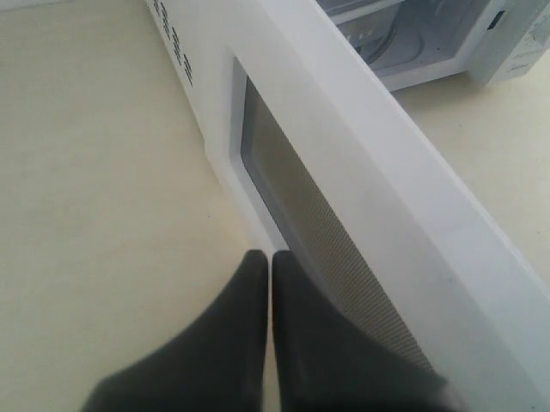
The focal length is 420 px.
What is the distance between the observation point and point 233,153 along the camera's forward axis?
37.1cm

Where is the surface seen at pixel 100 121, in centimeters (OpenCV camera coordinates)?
(-19.0, -7.2, 46.9)

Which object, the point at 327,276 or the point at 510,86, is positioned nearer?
the point at 327,276

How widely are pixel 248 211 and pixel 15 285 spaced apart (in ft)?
0.701

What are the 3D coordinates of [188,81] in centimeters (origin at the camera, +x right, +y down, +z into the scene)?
(-8.7, -10.8, 43.6)

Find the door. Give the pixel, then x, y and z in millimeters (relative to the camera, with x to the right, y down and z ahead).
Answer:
(344, 249), at (40, 35, 237)

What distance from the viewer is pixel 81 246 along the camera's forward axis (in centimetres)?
39.5

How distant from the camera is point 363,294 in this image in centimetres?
23.3

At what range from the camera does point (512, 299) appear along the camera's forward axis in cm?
14.0

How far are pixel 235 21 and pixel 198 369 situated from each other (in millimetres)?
220

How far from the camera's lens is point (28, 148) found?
442mm

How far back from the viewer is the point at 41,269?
381 mm

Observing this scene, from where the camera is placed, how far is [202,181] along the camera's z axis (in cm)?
44.4

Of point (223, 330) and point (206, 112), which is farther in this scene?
point (206, 112)

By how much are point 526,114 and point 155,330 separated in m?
0.508

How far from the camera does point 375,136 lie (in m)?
0.171

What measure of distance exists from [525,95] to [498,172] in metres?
0.145

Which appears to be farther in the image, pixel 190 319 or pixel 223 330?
pixel 190 319
